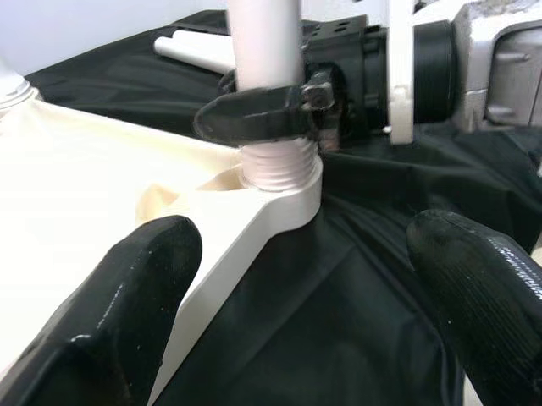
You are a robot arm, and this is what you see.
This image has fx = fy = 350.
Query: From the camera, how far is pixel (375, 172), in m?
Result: 0.263 m
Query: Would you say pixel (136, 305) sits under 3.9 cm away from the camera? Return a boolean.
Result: False
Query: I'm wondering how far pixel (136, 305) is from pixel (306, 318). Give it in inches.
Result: 5.9 in
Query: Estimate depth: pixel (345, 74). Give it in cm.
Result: 15.7 cm
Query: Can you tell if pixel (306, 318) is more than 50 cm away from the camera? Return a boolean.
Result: False
